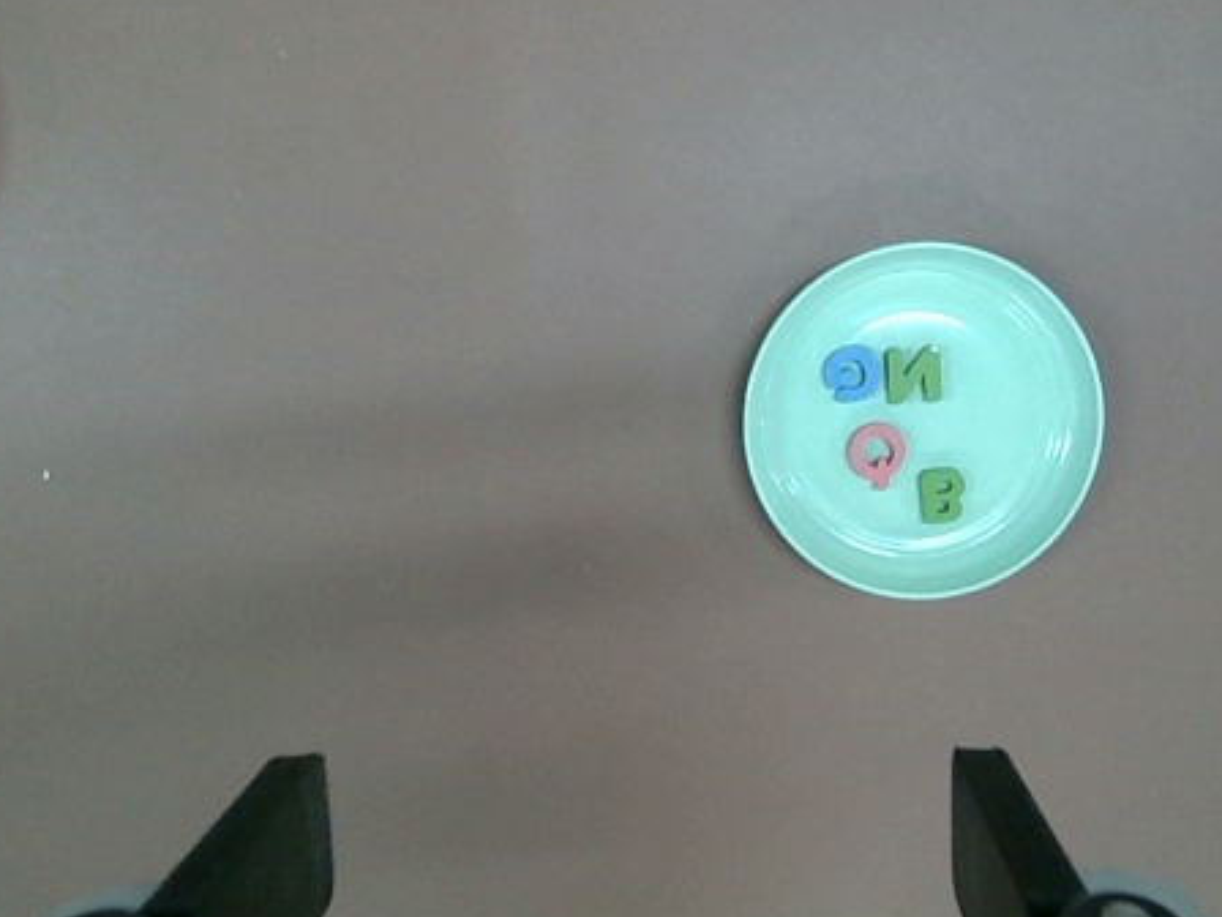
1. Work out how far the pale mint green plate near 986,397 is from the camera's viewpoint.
Roughly 23.4 in
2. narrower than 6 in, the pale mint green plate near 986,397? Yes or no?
No
